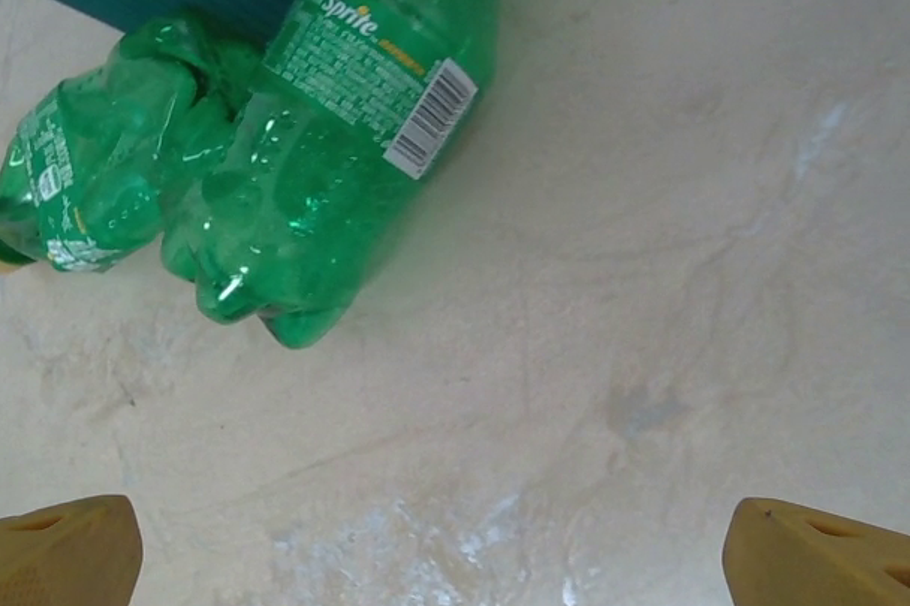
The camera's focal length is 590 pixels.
gripper centering move for the crumpled bottle near (84, 183): left 0.127 metres, then up 0.019 metres
the Sprite bottle near (328, 154) left-right relation to gripper: left
gripper approach offset of the crumpled bottle near (84, 183): 0.141 metres
the Sprite bottle near (328, 154) depth (from camera): 0.157 metres
